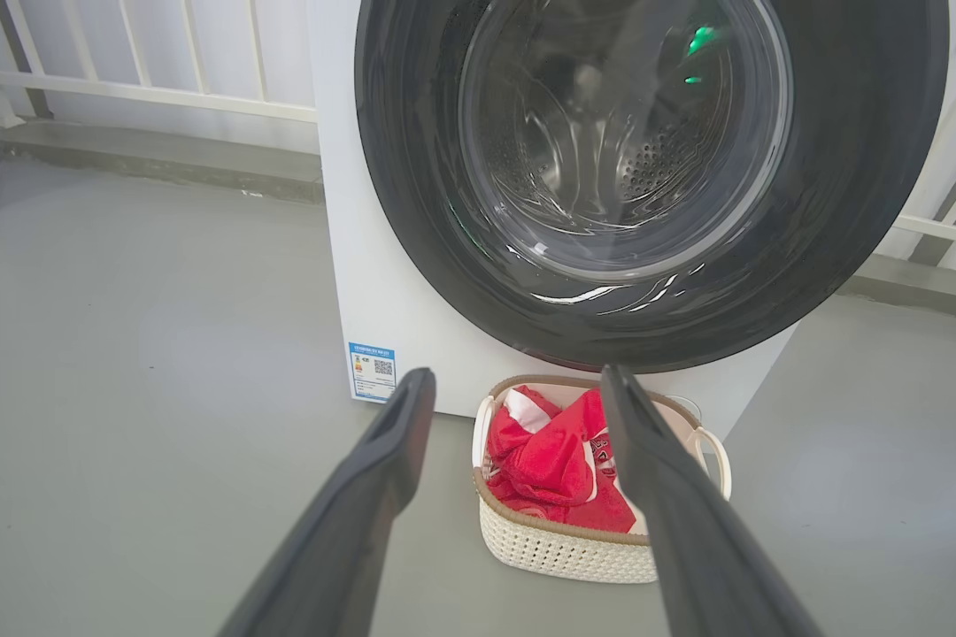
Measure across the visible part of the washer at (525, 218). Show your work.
Physical size ≈ 57.2 cm
Edges: (328, 218), (893, 218)
Size in pixels = 893 − 328 = 565 px
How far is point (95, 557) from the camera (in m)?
0.467
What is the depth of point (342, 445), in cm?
64.3
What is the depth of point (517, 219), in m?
0.525
